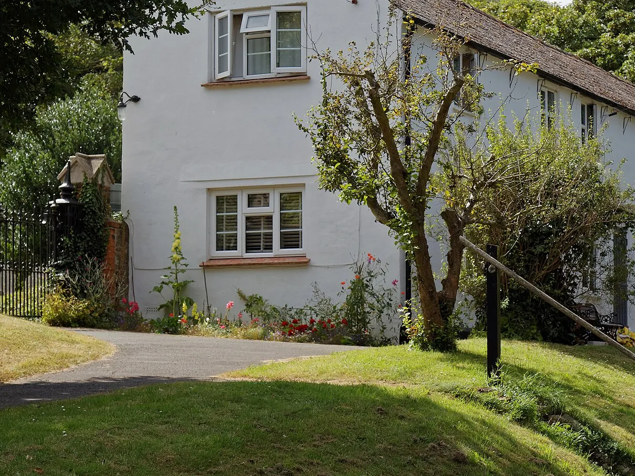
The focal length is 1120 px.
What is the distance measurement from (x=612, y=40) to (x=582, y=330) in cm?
3047

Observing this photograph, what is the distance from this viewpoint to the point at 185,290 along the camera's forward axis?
2166 cm

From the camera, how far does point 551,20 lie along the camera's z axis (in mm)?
46870

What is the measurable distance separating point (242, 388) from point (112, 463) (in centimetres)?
308

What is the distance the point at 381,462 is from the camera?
859 centimetres

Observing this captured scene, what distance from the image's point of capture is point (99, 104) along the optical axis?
3046 centimetres

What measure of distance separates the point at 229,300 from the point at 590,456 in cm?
1194

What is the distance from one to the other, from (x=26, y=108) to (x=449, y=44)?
488 cm

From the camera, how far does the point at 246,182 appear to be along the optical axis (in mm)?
21564

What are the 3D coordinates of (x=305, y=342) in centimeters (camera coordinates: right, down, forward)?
(-21, 178, 1916)

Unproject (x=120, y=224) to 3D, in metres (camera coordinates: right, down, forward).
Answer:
(-3.88, -0.26, 22.06)

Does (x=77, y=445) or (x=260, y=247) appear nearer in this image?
(x=77, y=445)

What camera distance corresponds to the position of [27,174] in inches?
1087

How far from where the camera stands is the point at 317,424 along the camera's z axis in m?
9.06

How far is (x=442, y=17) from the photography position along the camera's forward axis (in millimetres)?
13316

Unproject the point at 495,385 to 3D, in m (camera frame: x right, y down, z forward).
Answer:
(1.79, 1.48, 11.28)

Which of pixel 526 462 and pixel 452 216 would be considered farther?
pixel 452 216

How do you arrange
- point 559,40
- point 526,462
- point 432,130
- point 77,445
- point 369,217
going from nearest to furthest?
point 77,445
point 526,462
point 432,130
point 369,217
point 559,40

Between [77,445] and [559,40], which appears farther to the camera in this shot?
[559,40]

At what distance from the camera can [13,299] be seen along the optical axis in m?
20.7

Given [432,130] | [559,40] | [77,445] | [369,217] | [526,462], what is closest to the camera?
[77,445]

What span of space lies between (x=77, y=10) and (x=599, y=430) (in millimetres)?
6859

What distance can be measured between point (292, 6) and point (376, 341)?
6.74 metres
